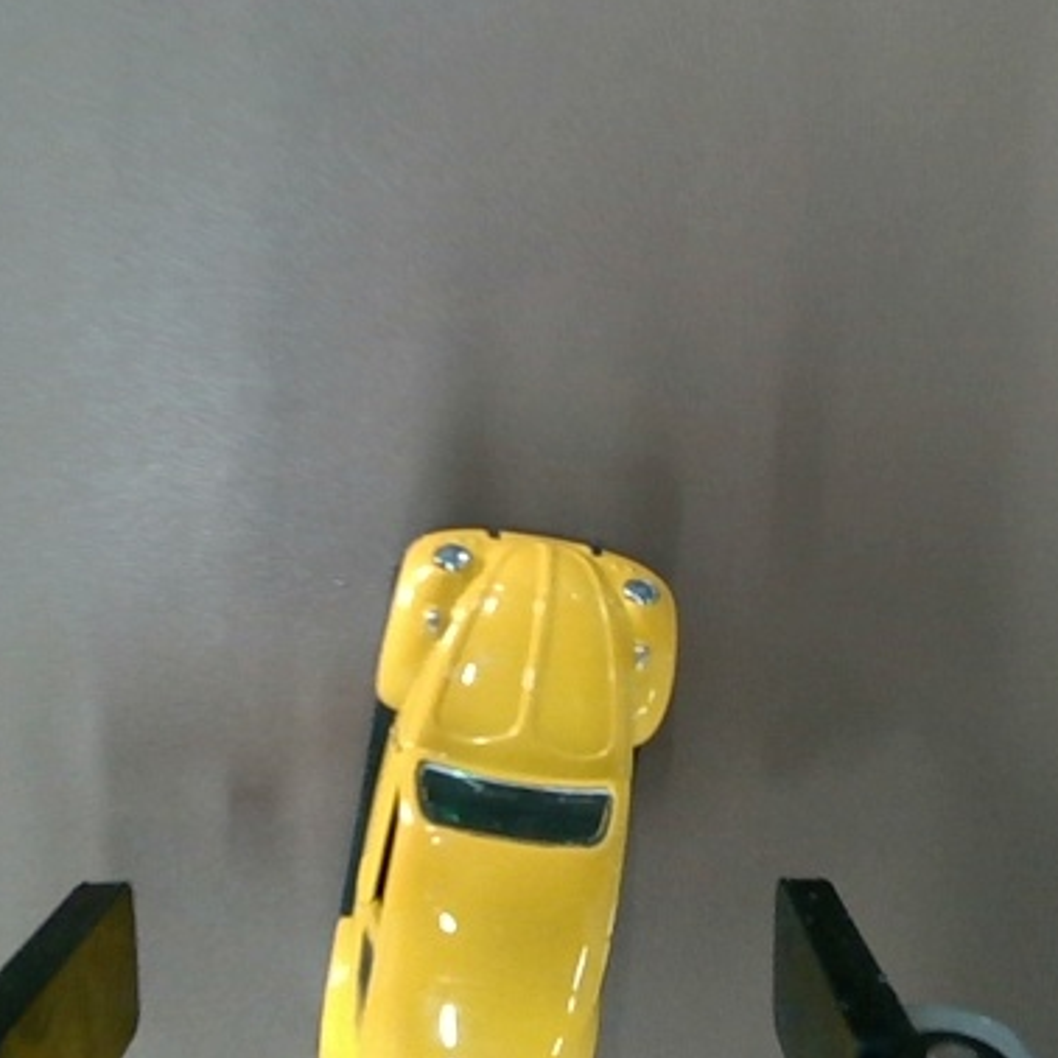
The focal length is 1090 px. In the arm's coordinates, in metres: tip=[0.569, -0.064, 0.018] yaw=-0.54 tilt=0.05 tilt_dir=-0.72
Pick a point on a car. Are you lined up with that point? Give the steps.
Car: pixel (496, 857)
Spot straight below the gripper: (458, 900)
Error right in the image ≈ 0.007 m
Error up in the image ≈ 0.009 m
Image right, in the arm's axes = (cos(yaw), sin(yaw)) = (cos(-0.54), sin(-0.54)) = (0.858, -0.514)
Image up, in the arm's axes = (-sin(yaw), cos(yaw)) = (0.514, 0.858)
Move = error right · image right + error up · image up = 0.007 · (0.858, -0.514) + 0.009 · (0.514, 0.858) = (0.011, 0.004) m
New position = tip + move = (0.569, -0.064) + (0.011, 0.004) = (0.580, -0.060) m
Length of the move = √(0.011² + 0.004²) = 0.012 m
Lined up (within 0.02 m)? 0.012 < 0.02, so yes
